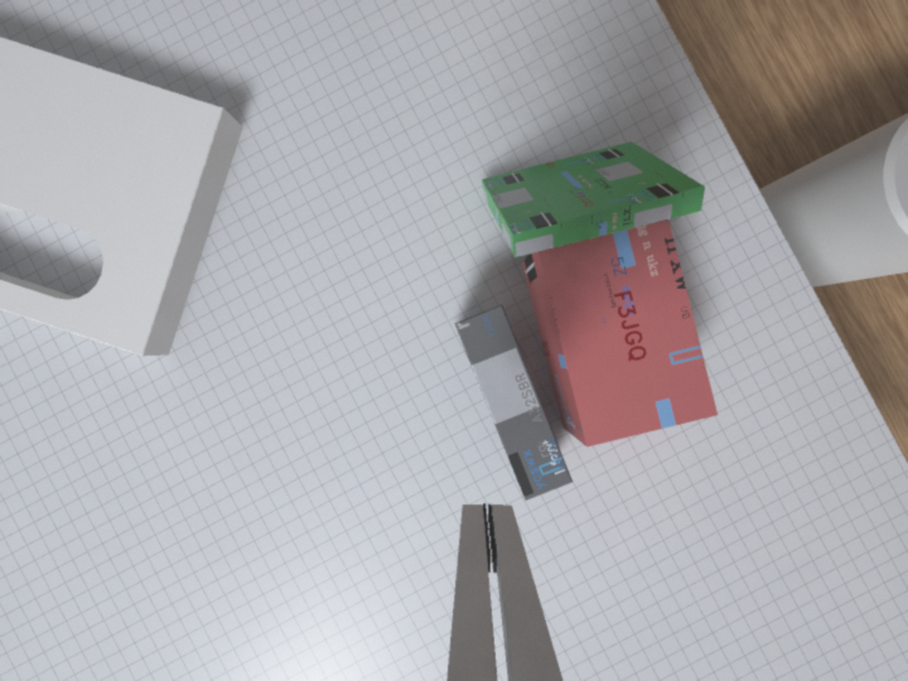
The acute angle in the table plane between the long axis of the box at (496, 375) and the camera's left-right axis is 68 degrees.
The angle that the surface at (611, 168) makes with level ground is 50 degrees.
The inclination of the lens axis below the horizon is 89 degrees.
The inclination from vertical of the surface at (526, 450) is 90 degrees.
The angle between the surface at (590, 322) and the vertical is 90 degrees.
